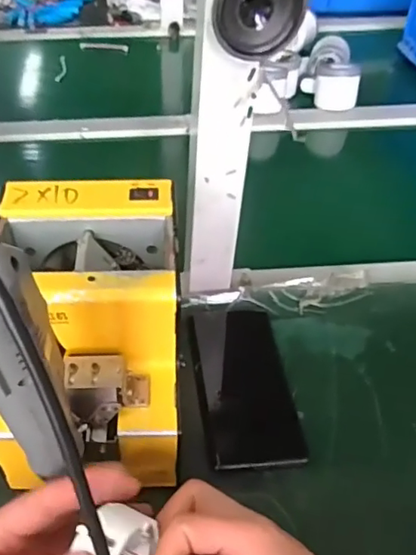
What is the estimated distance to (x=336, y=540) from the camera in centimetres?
36.6

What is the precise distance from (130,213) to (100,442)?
16.2 centimetres

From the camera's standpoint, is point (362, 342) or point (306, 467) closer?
point (306, 467)

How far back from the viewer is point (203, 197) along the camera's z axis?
463 mm

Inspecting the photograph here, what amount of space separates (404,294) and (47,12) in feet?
2.904

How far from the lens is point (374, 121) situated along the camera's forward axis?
0.831 metres

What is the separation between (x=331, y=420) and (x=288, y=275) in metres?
0.172

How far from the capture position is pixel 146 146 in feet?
2.609

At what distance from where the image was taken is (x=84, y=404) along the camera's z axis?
0.340 m

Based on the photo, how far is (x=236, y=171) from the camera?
449 millimetres

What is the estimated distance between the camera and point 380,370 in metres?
0.482

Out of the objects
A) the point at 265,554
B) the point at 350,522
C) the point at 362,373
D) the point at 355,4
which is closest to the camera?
the point at 265,554

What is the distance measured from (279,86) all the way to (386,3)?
1.233 ft

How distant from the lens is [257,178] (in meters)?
0.917

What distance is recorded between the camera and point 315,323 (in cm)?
52.4

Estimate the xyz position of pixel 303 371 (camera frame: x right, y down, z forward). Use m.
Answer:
(0.082, 0.083, 0.473)

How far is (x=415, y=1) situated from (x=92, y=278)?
2.781 feet

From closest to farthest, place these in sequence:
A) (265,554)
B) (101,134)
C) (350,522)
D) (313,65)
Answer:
1. (265,554)
2. (350,522)
3. (101,134)
4. (313,65)

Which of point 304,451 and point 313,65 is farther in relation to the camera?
point 313,65

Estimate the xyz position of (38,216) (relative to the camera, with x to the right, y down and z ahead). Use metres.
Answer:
(-0.121, -0.042, 0.393)

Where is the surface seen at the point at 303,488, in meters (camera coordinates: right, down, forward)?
(0.071, 0.158, 0.397)

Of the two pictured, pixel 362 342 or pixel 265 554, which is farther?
pixel 362 342

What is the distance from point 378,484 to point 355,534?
0.050m
